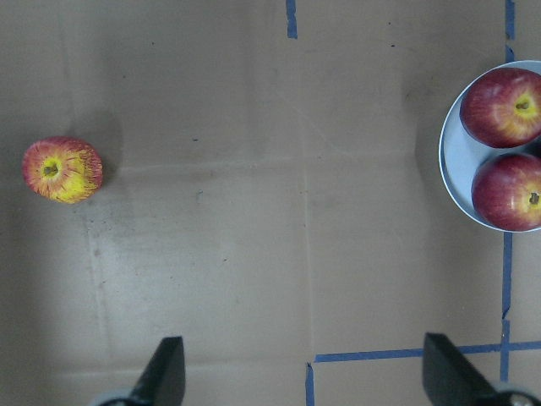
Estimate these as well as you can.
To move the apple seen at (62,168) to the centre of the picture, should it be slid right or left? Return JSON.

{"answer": "right"}

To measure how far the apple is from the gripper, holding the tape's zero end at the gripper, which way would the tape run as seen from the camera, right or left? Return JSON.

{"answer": "left"}

